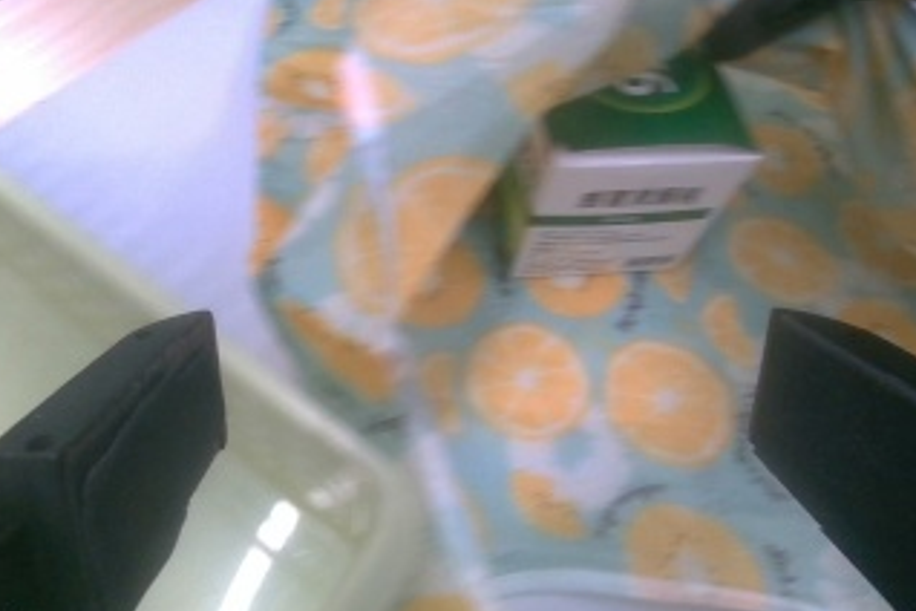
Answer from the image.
If the barcode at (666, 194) were shoved to the left across the picture, would it head toward the edge or the middle? the middle
If the barcode were slid straight up to the top edge of the photo, would it still be in the left half? no
Would the centre of the photo get closer to the green-and-white box at (635, 162) if the green-and-white box at (635, 162) were nudged slightly rightward? no
